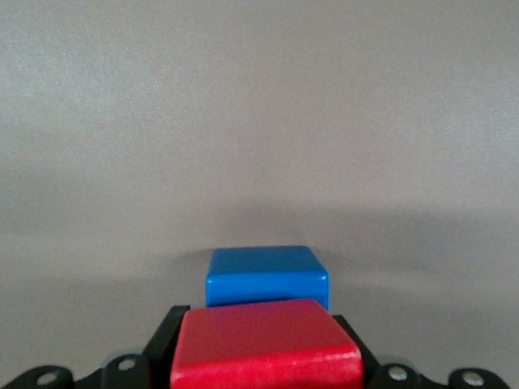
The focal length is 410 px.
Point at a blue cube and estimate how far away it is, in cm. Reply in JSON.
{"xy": [266, 275], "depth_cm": 16.3}
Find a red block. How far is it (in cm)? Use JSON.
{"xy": [264, 362], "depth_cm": 11.0}
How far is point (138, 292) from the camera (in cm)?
20.4
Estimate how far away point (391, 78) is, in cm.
21.1
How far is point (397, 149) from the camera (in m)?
0.214
